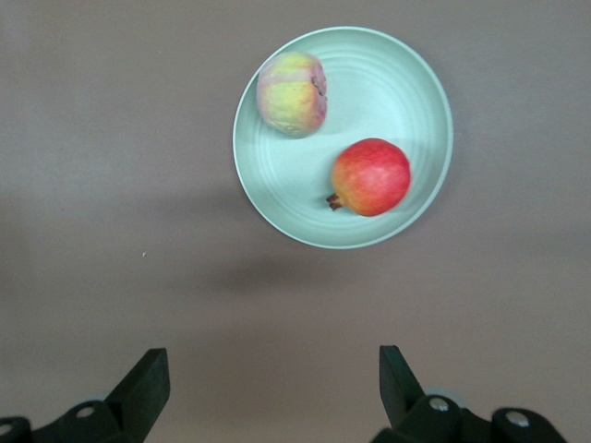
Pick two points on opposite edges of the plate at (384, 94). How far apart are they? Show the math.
Actual size: about 22.6 cm
Edge pixels: (342, 27), (342, 248)
Size in the image = 248 - 27 = 221 px
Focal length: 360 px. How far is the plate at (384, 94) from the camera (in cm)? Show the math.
Distance = focal length * actual size / size in the image = 360 * 22.6 / 221 = 36.8 cm
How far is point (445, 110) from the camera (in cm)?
35.2
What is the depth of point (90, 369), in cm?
48.6
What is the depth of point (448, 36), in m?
0.36
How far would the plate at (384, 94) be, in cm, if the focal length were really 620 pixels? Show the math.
Distance = focal length * actual size / size in the image = 620 * 22.6 / 221 = 63.4 cm
